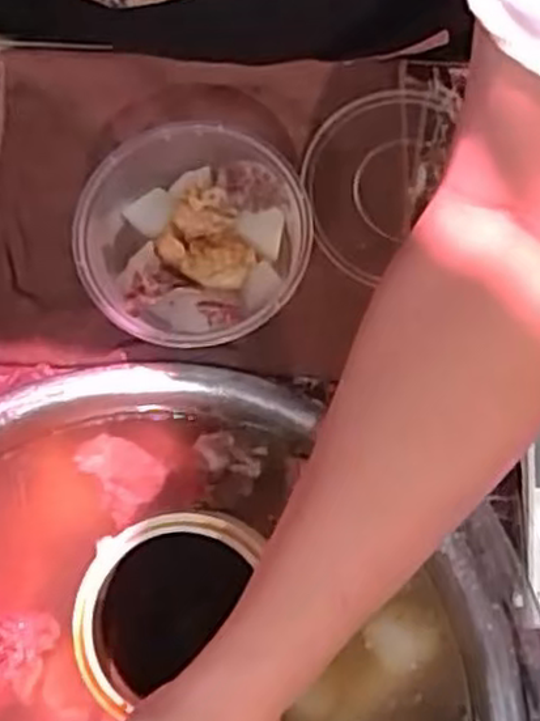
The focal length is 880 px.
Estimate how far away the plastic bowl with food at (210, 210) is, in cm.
54.4
